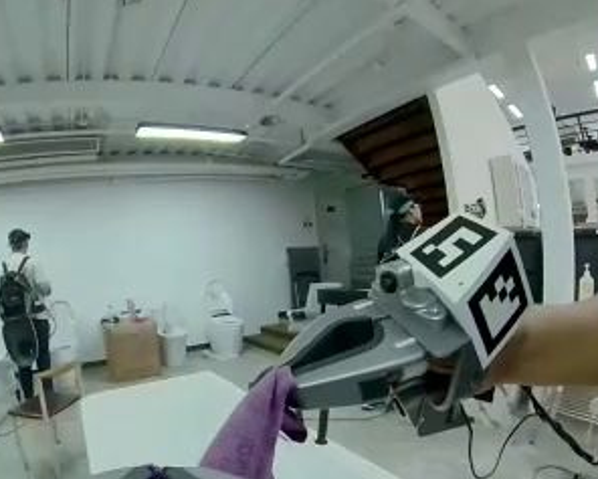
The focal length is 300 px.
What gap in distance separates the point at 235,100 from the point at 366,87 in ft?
4.922

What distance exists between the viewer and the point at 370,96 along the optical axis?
3690 mm

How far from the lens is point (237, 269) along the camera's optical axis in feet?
16.218

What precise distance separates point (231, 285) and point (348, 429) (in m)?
3.052

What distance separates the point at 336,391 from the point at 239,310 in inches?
191.69

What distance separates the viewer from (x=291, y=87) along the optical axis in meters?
3.142

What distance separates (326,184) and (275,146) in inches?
68.63

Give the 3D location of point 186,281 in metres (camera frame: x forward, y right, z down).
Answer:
(4.330, -1.619, 0.598)

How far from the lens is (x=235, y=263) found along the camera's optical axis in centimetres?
493.1

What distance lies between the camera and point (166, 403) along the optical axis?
1.191 meters

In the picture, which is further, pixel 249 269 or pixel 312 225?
pixel 312 225

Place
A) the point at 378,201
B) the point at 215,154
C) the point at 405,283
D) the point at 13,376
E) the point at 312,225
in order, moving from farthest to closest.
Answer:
the point at 312,225 → the point at 215,154 → the point at 378,201 → the point at 13,376 → the point at 405,283

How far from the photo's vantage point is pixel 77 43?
1.823 m

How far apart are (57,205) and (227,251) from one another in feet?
8.724

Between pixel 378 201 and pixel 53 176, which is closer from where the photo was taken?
pixel 53 176

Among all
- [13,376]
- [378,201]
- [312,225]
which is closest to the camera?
[13,376]

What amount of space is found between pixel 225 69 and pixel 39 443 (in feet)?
12.016

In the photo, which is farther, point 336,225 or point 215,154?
point 336,225

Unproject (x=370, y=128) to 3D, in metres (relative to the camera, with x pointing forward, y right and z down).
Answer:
(4.562, 1.029, -1.522)

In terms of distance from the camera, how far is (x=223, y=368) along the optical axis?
11.863 ft

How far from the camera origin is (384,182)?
5191 mm

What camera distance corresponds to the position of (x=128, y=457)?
727 mm

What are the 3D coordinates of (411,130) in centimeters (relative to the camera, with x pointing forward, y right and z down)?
(428.1, 148.9, -141.0)
